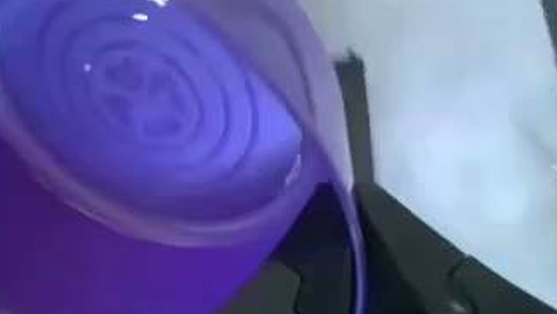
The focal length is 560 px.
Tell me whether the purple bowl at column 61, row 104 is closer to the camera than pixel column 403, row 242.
no
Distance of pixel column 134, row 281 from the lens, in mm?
About 146 mm from the camera.
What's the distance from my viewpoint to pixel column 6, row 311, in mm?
Approximately 138 mm.
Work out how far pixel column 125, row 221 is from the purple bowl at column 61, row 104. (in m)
0.035 m or so.
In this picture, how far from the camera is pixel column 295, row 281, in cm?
Its depth is about 6.6 cm.
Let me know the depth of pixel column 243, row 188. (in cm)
14.3 cm or so.
